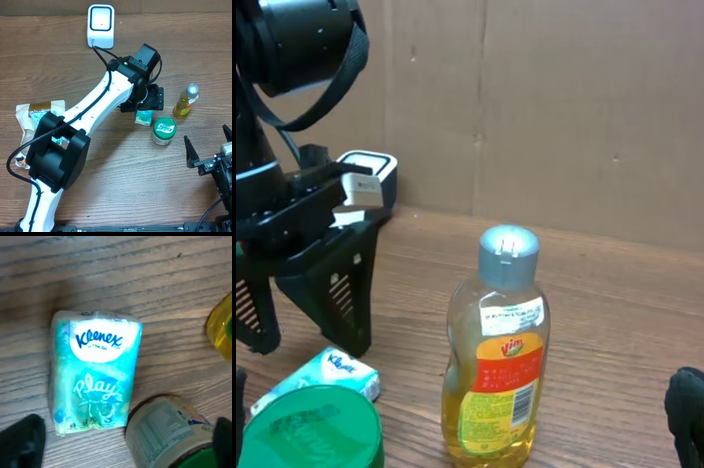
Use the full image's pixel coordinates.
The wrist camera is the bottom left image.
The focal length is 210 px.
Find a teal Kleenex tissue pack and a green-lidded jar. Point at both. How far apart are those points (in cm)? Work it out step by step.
Teal Kleenex tissue pack: pixel (95, 371), depth ≈ 12.0 cm
Green-lidded jar: pixel (168, 437), depth ≈ 13.7 cm
Offset in the image plane ≈ 6.4 cm
Depth offset = 13.7 - 12.0 = 1.7 cm
Distance = sqrt(offset in the image plane^2 + depth offset^2) = sqrt(6.4^2 + 1.7^2) = 6.6 cm
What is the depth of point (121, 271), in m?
0.133
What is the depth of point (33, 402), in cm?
14.5
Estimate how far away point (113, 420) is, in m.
0.136
